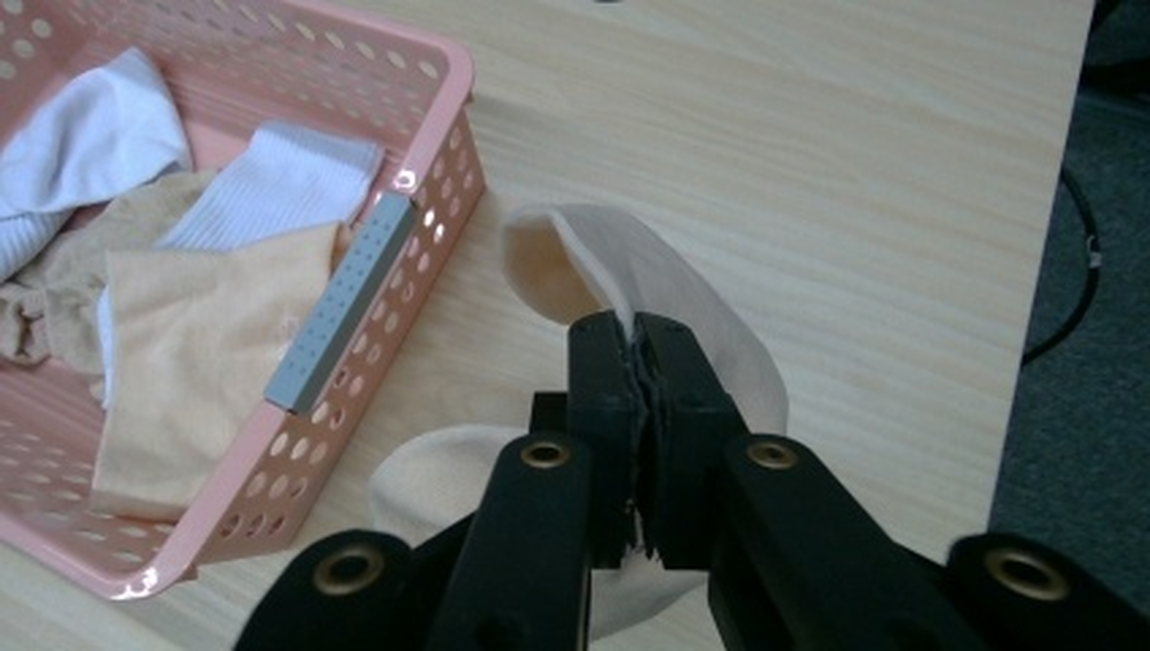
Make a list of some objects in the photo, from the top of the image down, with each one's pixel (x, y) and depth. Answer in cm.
pink plastic basket: [231, 66]; 29.9 cm
white sock: [112, 128]; 30.7 cm
white sock: [288, 177]; 29.1 cm

